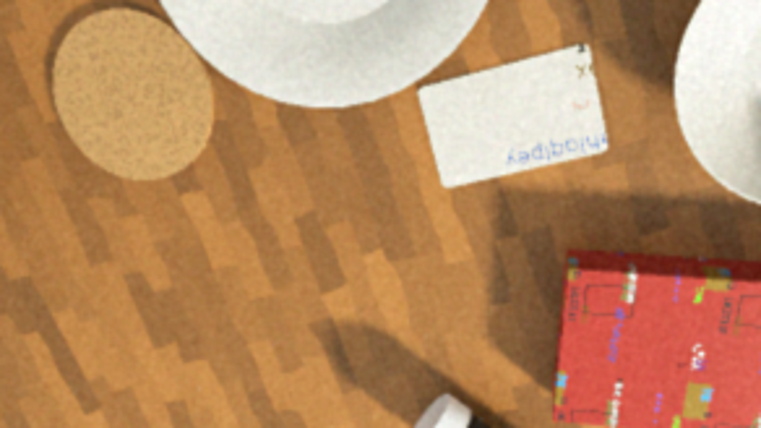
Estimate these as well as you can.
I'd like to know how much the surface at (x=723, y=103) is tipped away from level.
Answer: 45 deg.
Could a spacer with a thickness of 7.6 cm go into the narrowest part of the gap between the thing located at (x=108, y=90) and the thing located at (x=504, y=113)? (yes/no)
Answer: Yes.
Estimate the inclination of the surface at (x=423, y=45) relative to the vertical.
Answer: 71 deg.
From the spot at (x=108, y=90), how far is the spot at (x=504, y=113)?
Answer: 21.5 cm.
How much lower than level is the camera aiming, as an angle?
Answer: 69 deg.
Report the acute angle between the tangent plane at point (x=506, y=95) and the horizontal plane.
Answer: 0 deg.
